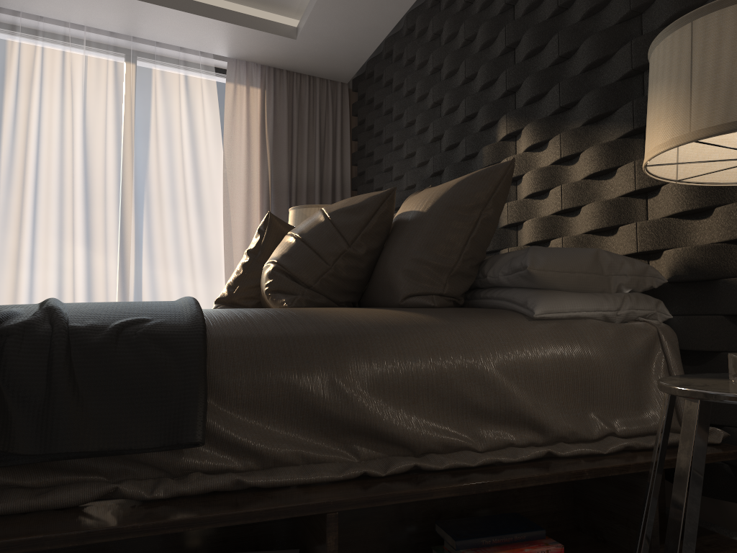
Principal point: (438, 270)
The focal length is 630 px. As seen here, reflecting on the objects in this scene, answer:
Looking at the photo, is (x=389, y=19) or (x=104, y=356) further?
(x=389, y=19)

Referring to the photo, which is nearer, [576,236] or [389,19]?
[576,236]

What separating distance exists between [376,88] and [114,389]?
3733 mm

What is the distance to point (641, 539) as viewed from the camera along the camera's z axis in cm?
148

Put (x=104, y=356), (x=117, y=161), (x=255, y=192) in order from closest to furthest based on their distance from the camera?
1. (x=104, y=356)
2. (x=117, y=161)
3. (x=255, y=192)

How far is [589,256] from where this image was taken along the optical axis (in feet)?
6.04

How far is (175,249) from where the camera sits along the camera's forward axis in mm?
4383

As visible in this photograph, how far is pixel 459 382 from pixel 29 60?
154 inches

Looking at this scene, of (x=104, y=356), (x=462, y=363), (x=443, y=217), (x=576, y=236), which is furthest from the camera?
(x=576, y=236)

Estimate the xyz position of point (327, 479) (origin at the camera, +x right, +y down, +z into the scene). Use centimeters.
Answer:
(-22, 41, 126)

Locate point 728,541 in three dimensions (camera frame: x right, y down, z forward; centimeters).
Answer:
(74, 69, 161)

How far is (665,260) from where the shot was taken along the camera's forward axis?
193 centimetres

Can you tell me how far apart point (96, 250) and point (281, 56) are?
1.87 m

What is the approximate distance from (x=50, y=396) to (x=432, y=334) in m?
0.78

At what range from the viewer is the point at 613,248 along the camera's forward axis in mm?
2165

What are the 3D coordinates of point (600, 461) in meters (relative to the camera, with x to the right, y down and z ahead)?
(0.37, 0.44, 1.45)

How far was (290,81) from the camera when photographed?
4.93m

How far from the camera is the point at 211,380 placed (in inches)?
49.5

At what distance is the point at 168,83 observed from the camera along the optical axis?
4.41 meters

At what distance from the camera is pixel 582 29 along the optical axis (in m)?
2.34

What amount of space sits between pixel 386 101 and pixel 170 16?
1.45 meters

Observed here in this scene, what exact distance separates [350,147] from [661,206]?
366 cm

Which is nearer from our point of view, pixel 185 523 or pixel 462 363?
pixel 185 523
